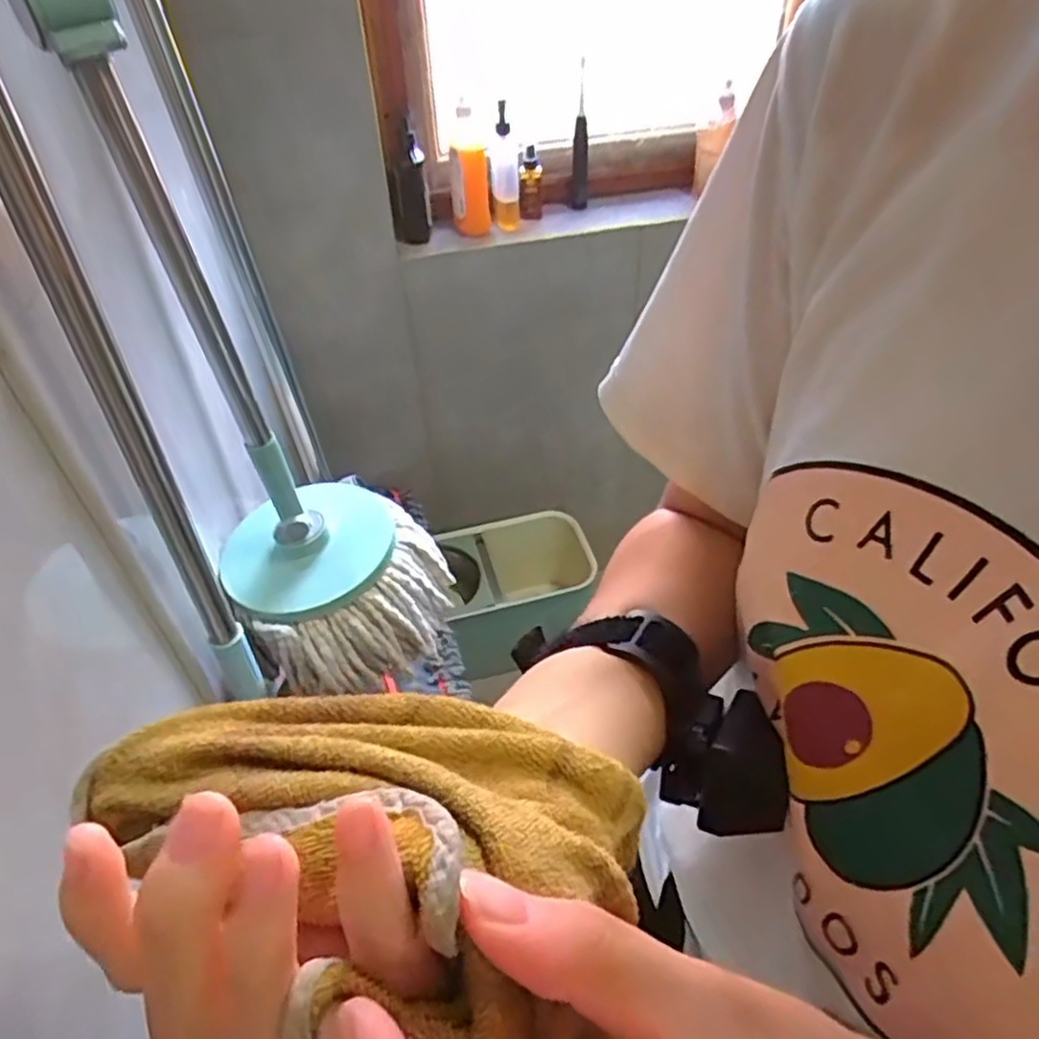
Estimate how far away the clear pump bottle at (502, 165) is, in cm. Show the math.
Edges: (501, 98), (505, 231)
Physical size ≈ 22.8 cm
Apparent size = √((505 - 501)² + (231 - 98)²) = 133 px
Focal length ≈ 730 px
Distance = focal length × physical size / apparent size = 730 × 22.8 / 133 = 125.1 cm
